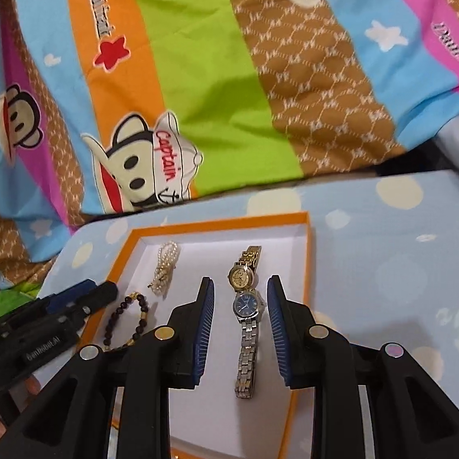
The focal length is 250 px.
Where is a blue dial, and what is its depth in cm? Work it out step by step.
Location: (246, 305)
Opposite edges: (245, 292), (245, 317)
Apparent size = 317 - 292 = 25 px
True size ≈ 2.1 cm
Distance = focal length · true size / apparent size = 250 · 2.1 / 25 = 21.0 cm
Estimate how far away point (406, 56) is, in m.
0.236
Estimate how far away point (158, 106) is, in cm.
34.5
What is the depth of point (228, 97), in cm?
32.0
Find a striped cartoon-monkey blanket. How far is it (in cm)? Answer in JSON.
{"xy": [219, 72], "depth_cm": 30.3}
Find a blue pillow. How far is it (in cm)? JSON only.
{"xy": [420, 275], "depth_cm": 15.9}
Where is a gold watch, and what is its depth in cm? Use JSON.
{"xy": [243, 270], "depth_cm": 21.4}
